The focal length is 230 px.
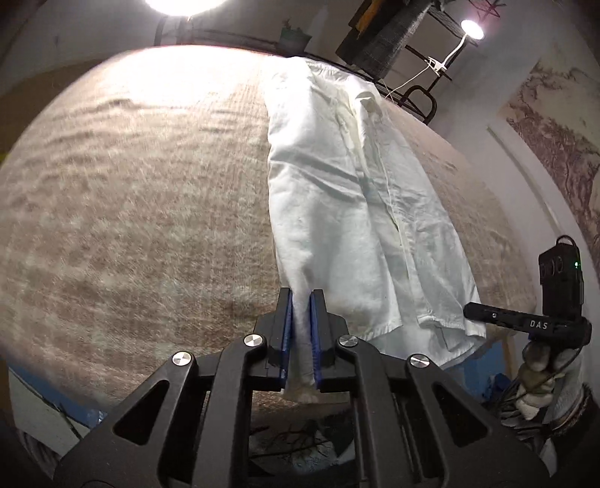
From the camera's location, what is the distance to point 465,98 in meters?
1.050

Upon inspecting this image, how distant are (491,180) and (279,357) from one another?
4.875 ft

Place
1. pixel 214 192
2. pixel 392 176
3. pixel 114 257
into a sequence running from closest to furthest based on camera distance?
pixel 114 257 < pixel 214 192 < pixel 392 176

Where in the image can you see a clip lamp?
(472, 29)

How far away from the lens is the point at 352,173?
0.198 meters

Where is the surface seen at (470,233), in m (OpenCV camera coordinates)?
(0.288, -0.009, 0.321)

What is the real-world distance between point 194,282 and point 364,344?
0.095m

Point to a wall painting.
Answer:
(554, 124)

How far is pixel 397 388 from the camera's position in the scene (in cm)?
6.2

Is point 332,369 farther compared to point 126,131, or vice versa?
point 126,131

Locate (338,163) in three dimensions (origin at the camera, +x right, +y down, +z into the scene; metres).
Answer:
(0.031, -0.066, 0.195)

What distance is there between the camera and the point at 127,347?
0.084 meters

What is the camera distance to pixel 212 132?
0.186 m

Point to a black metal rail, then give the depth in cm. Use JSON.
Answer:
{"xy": [419, 101], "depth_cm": 114.0}

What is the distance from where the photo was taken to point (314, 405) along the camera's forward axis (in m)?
0.108

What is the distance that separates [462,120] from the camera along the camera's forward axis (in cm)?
112.5

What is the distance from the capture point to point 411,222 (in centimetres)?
21.0

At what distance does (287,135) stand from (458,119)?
1.615 m

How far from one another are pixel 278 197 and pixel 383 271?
0.090 m

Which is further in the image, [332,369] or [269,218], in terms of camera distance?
[269,218]

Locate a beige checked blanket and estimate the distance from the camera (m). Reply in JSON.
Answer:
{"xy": [131, 225], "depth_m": 0.119}

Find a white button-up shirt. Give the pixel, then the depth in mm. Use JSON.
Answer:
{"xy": [356, 210], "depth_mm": 177}
